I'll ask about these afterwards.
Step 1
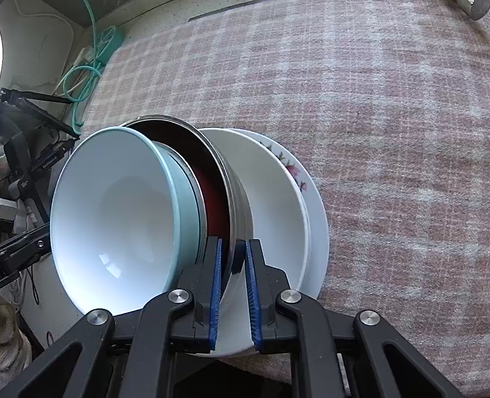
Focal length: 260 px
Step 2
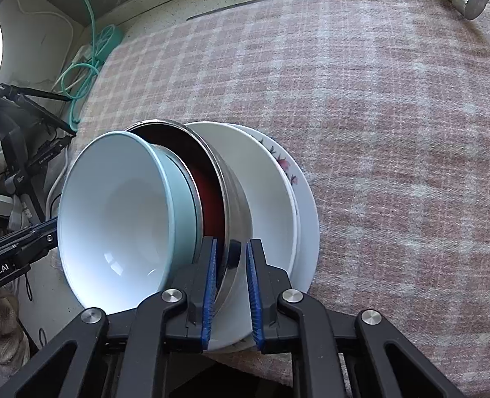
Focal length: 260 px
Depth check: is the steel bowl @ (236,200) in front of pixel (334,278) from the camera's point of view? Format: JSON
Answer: {"result": true}
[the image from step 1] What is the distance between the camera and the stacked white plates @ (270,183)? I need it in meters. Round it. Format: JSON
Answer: {"result_m": 0.17}
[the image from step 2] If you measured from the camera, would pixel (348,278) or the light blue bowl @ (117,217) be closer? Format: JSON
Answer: {"result": "light blue bowl @ (117,217)"}
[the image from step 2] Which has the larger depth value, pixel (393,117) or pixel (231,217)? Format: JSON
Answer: {"result": "pixel (393,117)"}
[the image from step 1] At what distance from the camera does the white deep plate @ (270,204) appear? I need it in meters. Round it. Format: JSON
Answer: {"result_m": 0.17}
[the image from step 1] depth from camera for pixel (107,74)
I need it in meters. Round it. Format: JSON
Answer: {"result_m": 0.39}
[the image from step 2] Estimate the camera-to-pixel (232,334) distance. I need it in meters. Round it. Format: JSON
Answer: {"result_m": 0.16}
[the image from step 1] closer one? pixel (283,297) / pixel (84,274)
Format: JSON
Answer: {"result": "pixel (283,297)"}
